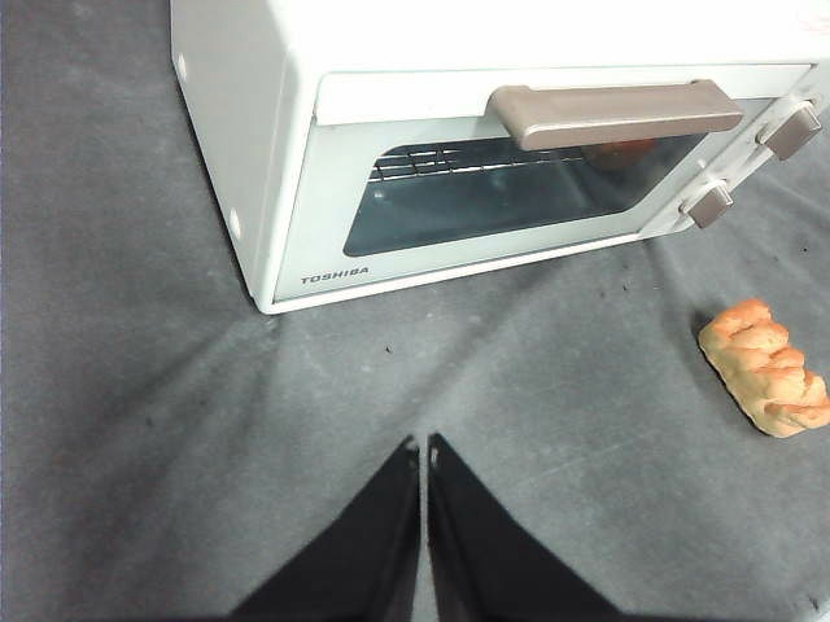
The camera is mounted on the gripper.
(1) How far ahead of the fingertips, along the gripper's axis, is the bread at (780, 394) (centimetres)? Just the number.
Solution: 27.1
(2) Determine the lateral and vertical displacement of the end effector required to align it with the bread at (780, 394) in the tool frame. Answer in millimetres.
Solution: 253 to the right, then 133 down
